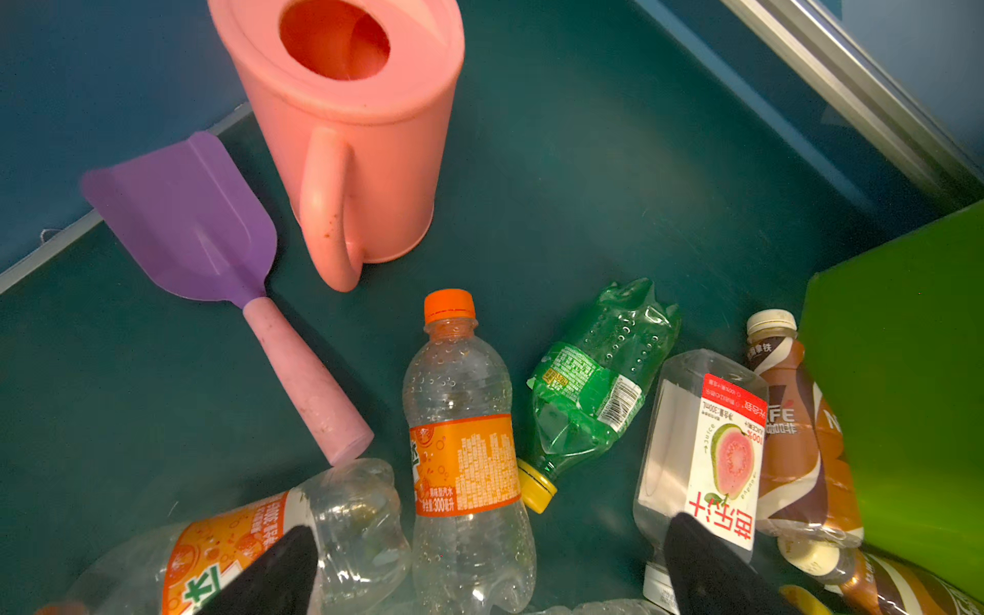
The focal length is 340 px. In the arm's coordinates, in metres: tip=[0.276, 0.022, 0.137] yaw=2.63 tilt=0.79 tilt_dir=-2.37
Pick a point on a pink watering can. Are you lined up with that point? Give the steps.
Pink watering can: at (370, 116)
Spot straight below the gripper: (438, 503)
Error right in the image ≈ -0.041 m
Error up in the image ≈ 0.134 m
Image right, in the arm's axes = (cos(yaw), sin(yaw)) = (cos(2.63), sin(2.63)) = (-0.872, 0.490)
Image up, in the arm's axes = (-sin(yaw), cos(yaw)) = (-0.490, -0.872)
Move = error right × image right + error up × image up = -0.041 × (-0.872, 0.490) + 0.134 × (-0.490, -0.872) = (-0.030, -0.137) m
Goal = tip + move = (0.276, 0.022) + (-0.030, -0.137) = (0.246, -0.115) m
Length of the move = √((-0.030)² + (-0.137)²) = 0.140 m
Lined up (within 0.02 m)? 0.140 ≥ 0.02, so no
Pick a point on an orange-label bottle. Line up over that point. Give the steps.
Orange-label bottle: at (463, 453)
Spot straight below the gripper: (438, 503)
Error right in the image ≈ 0.010 m
Error up in the image ≈ 0.021 m
Image right, in the arm's axes = (cos(yaw), sin(yaw)) = (cos(2.63), sin(2.63)) = (-0.872, 0.490)
Image up, in the arm's axes = (-sin(yaw), cos(yaw)) = (-0.490, -0.872)
Move = error right × image right + error up × image up = 0.010 × (-0.872, 0.490) + 0.021 × (-0.490, -0.872) = (-0.019, -0.013) m
Goal = tip + move = (0.276, 0.022) + (-0.019, -0.013) = (0.257, 0.009) m
Length of the move = √((-0.019)² + (-0.013)²) = 0.023 m
Lined up already (within 0.02 m)? 0.023 ≥ 0.02, so no
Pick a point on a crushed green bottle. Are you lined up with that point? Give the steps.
Crushed green bottle: at (592, 378)
Spot straight below the gripper: (438, 503)
Error right in the image ≈ 0.098 m
Error up in the image ≈ 0.062 m
Image right, in the arm's axes = (cos(yaw), sin(yaw)) = (cos(2.63), sin(2.63)) = (-0.872, 0.490)
Image up, in the arm's axes = (-sin(yaw), cos(yaw)) = (-0.490, -0.872)
Move = error right × image right + error up × image up = 0.098 × (-0.872, 0.490) + 0.062 × (-0.490, -0.872) = (-0.116, -0.006) m
Goal = tip + move = (0.276, 0.022) + (-0.116, -0.006) = (0.160, 0.016) m
Length of the move = √((-0.116)² + (-0.006)²) = 0.116 m
Lined up (within 0.02 m)? 0.116 ≥ 0.02, so no
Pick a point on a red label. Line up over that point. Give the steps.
Red label: at (725, 393)
Spot straight below the gripper: (438, 503)
Error right in the image ≈ 0.191 m
Error up in the image ≈ 0.056 m
Image right, in the arm's axes = (cos(yaw), sin(yaw)) = (cos(2.63), sin(2.63)) = (-0.872, 0.490)
Image up, in the arm's axes = (-sin(yaw), cos(yaw)) = (-0.490, -0.872)
Move = error right × image right + error up × image up = 0.191 × (-0.872, 0.490) + 0.056 × (-0.490, -0.872) = (-0.194, 0.045) m
Goal = tip + move = (0.276, 0.022) + (-0.194, 0.045) = (0.082, 0.067) m
Length of the move = √((-0.194)² + 0.045²) = 0.199 m
Lined up already (within 0.02 m)? 0.199 ≥ 0.02, so no
